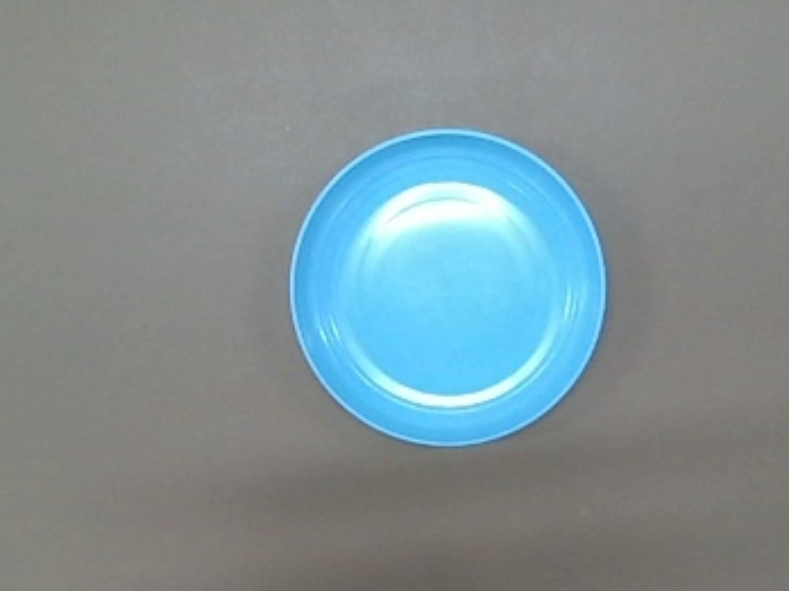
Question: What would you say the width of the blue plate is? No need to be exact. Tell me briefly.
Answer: 196 mm, roughly.

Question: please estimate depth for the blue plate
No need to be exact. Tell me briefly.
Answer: 569 mm.

